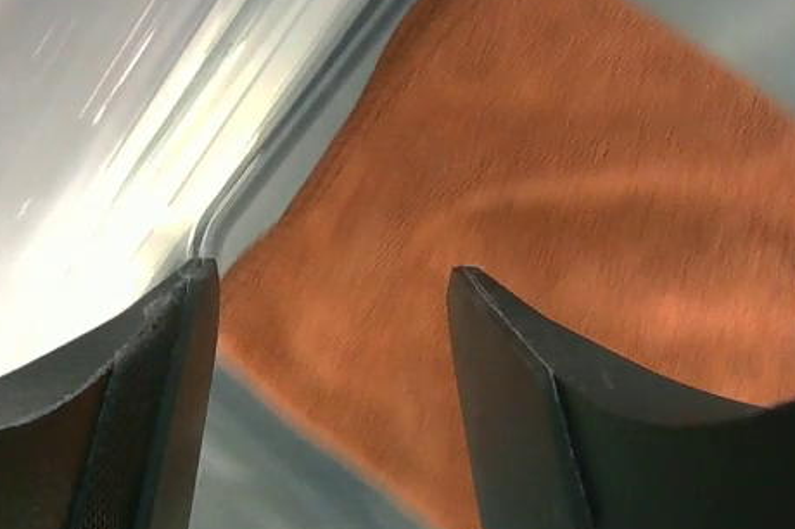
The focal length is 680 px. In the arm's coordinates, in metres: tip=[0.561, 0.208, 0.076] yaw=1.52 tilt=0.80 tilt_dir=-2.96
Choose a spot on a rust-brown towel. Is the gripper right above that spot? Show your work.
Rust-brown towel: pixel (538, 135)
Where the gripper would land: (359, 258)
Error right in the image ≈ 0.044 m
Error up in the image ≈ 0.032 m
Image right, in the arm's axes = (cos(yaw), sin(yaw)) = (cos(1.52), sin(1.52)) = (0.051, 0.999)
Image up, in the arm's axes = (-sin(yaw), cos(yaw)) = (-0.999, 0.051)
Move = error right × image right + error up × image up = 0.044 × (0.051, 0.999) + 0.032 × (-0.999, 0.051) = (-0.030, 0.046) m
Goal = tip + move = (0.561, 0.208) + (-0.030, 0.046) = (0.531, 0.254) m
Distance to move = √((-0.030)² + 0.046²) = 0.055 m
Lined up (within 0.02 m)? 0.055 ≥ 0.02, so no
